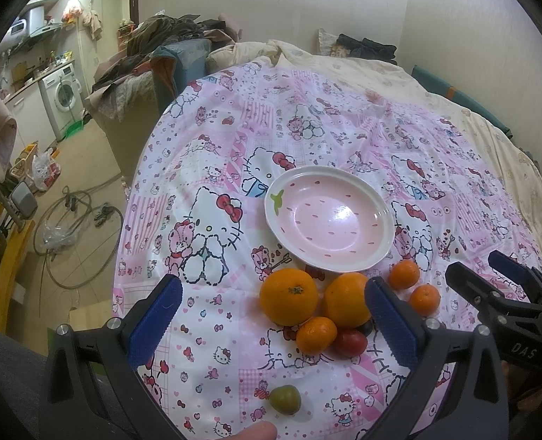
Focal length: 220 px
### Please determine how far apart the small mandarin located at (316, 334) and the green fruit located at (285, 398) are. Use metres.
0.070

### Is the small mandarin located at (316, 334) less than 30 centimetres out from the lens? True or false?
True

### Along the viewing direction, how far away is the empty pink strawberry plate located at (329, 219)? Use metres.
0.325

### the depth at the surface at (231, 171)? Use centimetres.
35.0

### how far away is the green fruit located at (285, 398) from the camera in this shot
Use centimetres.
14.4

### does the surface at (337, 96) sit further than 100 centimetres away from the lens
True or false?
False

